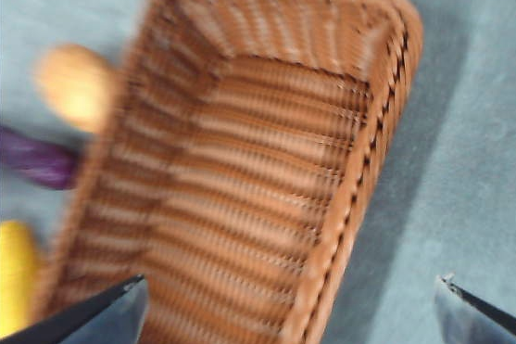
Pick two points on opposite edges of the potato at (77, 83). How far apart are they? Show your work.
Physical size ≈ 5.6 cm
Edge pixels: (58, 116), (95, 53)
Size in pixels = √((95 − 58)² + (116 − 53)²) = 73 px
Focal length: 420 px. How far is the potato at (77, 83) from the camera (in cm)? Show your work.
Distance = focal length × physical size / size in pixels = 420 × 5.6 / 73 = 32.2 cm
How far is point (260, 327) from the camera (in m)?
0.287
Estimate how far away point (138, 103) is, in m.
0.276
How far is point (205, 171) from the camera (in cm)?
31.7
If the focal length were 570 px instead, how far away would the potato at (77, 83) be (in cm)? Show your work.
Distance = focal length × physical size / size in pixels = 570 × 5.6 / 73 = 43.7 cm
